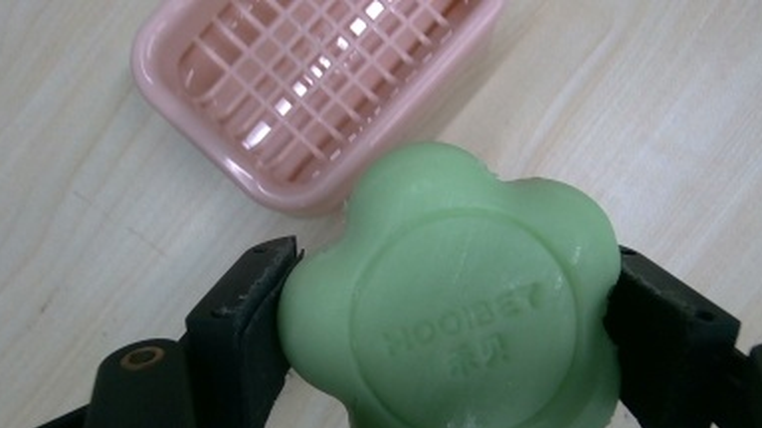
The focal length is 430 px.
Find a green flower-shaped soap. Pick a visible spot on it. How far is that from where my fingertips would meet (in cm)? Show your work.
Where the fingertips would meet: pixel (436, 267), depth: about 11.4 cm
Green flower-shaped soap: pixel (454, 319), depth: about 7.4 cm
Forward = object depth - fingertip depth = 7.4 - 11.4 = -4.0 cm
Right of the fingertips: about 0.0 cm
Down from the fingertips: about 0.6 cm
Straight-line distance = sqrt(forward^2 + right^2 + down^2) = sqrt((-4.0)^2 + 0.0^2 + 0.6^2) = 4.0 cm
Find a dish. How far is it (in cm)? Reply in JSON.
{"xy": [307, 90], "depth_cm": 16.9}
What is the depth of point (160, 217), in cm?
17.6
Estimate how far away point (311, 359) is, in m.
0.08
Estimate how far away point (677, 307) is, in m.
0.07
